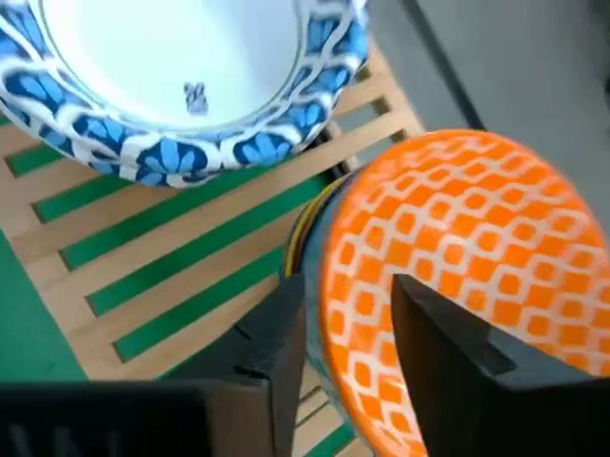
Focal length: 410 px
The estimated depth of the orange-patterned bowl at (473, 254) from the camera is 17.7 cm.
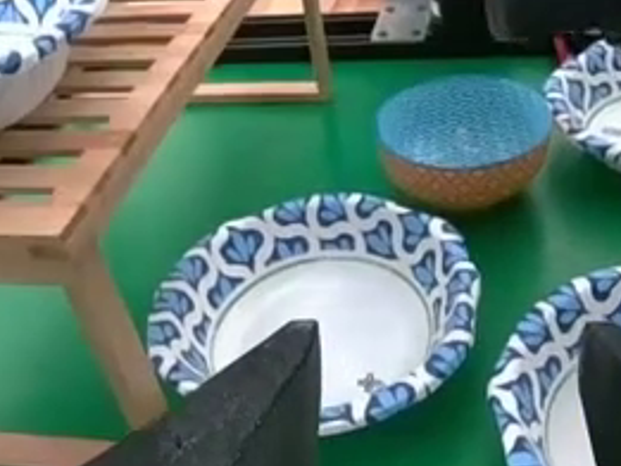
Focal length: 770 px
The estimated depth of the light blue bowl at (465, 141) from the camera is 54.3 cm.
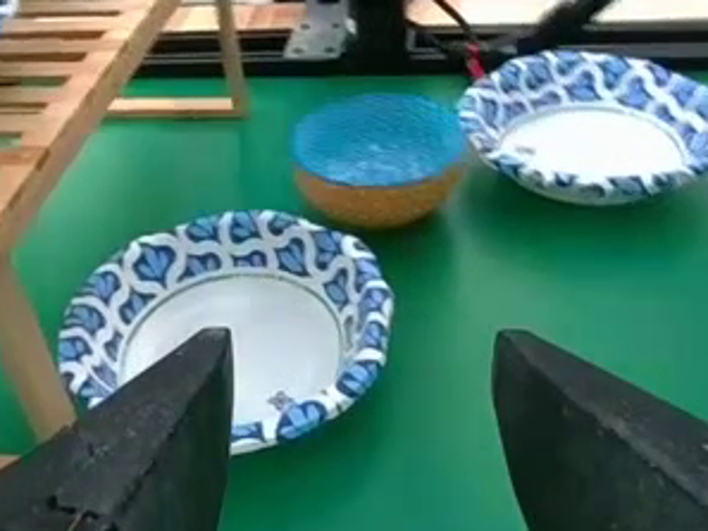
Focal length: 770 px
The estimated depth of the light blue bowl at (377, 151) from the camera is 54.5 cm.
